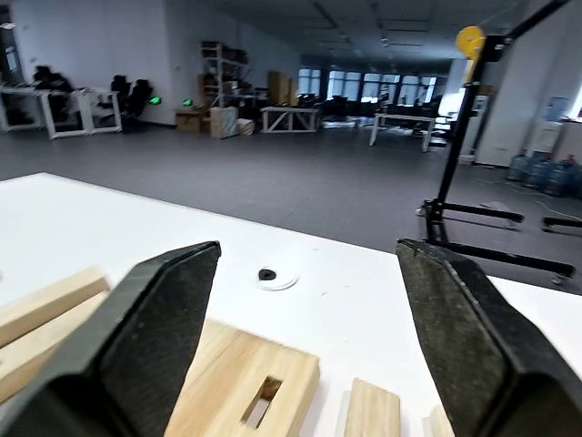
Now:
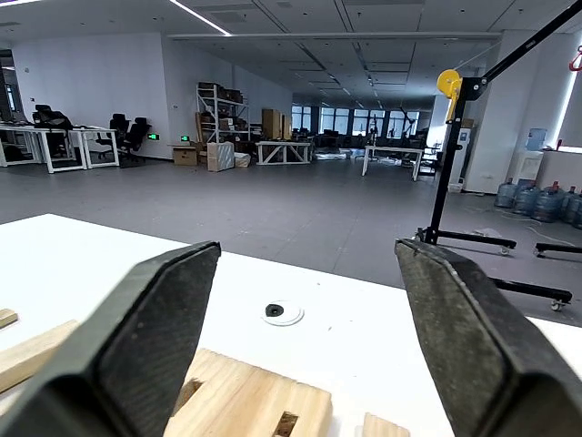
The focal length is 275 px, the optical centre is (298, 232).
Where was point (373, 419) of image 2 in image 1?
[361, 384]
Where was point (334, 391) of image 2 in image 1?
[321, 356]
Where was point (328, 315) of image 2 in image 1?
[323, 281]
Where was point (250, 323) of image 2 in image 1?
[241, 287]
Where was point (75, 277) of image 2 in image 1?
[65, 237]
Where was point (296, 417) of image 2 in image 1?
[280, 382]
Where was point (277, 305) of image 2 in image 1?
[270, 270]
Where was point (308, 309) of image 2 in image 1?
[303, 275]
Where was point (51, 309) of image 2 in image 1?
[38, 268]
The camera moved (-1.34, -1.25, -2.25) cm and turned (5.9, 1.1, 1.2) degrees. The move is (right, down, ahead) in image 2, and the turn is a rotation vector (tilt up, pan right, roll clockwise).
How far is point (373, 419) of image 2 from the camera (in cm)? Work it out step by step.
Match in image 1: (361, 384)
Lens distortion: small
Corrected for the turn = (361, 384) rotated by (-5.9, -1.1, -1.2) degrees = (363, 421)
Disparity in x = 363 − 373 = -10 px
Pixels from centre = 363 − 298 = 65 px
Depth = (focal length × move right − pixels from centre × move ahead) / disparity = (275 × (-1.34) − 65 × (-2.25)) / (-10) = (-368.5 − (-146.25)) / (-10) = -222.25 / (-10) = 22.2 cm
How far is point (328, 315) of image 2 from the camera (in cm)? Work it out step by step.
Match in image 1: (323, 281)
Lens distortion: small
Corrected for the turn = (323, 281) rotated by (-5.9, -1.1, -1.2) degrees = (320, 310)
Disparity in x = 320 − 328 = -8 px, too small to triangulate
Depth ≈ 37.6 cm
